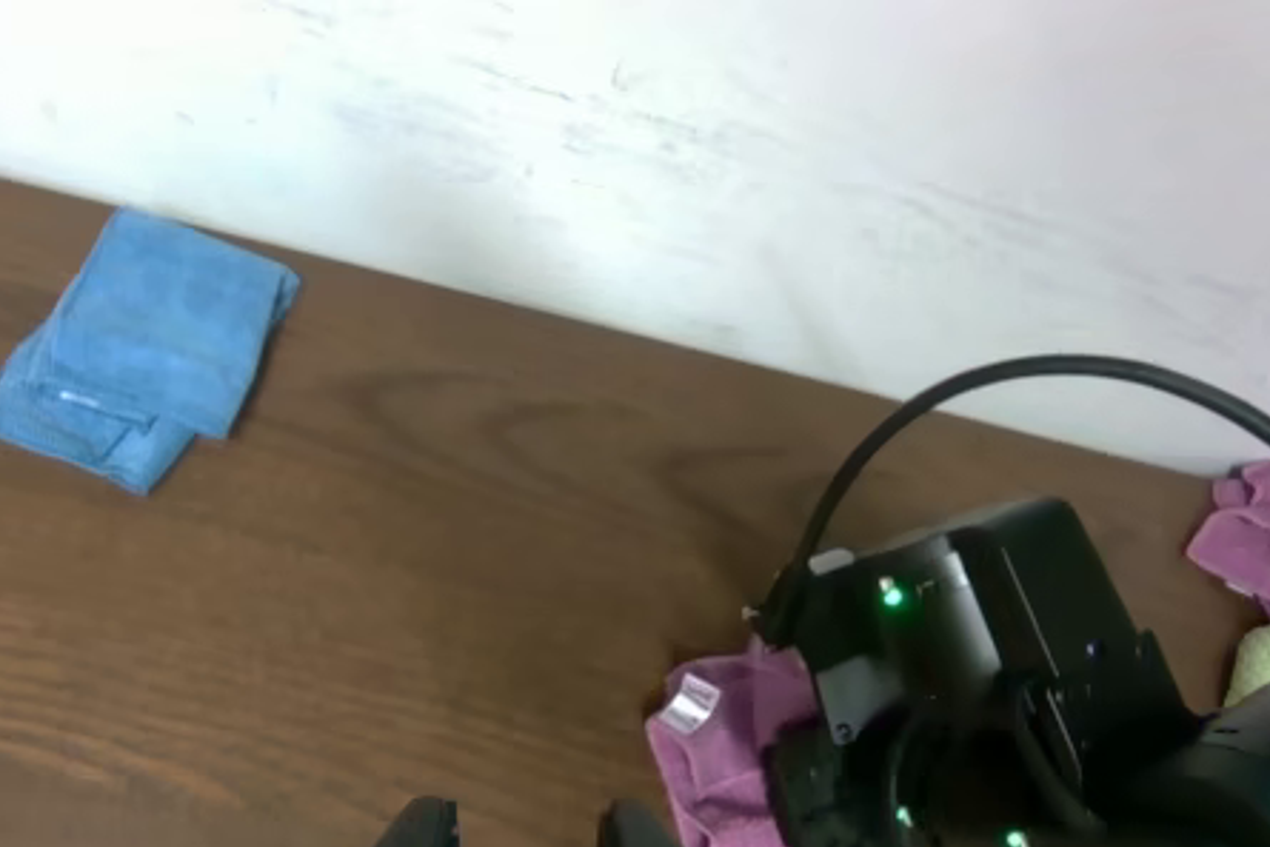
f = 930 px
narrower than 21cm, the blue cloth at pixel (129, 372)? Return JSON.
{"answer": true}
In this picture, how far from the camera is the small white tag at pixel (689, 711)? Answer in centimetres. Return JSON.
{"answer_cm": 49.0}
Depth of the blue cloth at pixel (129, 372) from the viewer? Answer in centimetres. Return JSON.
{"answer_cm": 50.7}
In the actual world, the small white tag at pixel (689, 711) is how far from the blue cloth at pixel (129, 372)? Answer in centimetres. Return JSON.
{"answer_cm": 35.4}
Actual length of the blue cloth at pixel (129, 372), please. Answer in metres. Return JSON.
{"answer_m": 0.157}
